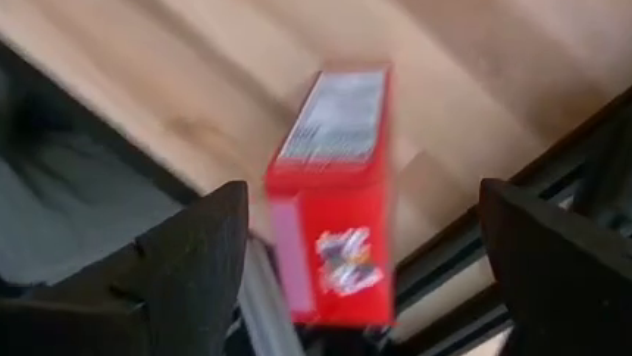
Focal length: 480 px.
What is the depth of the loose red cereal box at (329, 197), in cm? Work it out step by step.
Physical span ≈ 4.5 cm
Opposite edges: (266, 198), (388, 197)
Apparent span = √((388 - 266)² + (198 - 197)²) = 122 px
Depth = focal length · physical span / apparent span = 480 · 4.5 / 122 = 17.7 cm
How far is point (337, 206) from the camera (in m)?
0.174
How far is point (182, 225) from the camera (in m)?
0.079
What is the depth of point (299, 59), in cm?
28.3
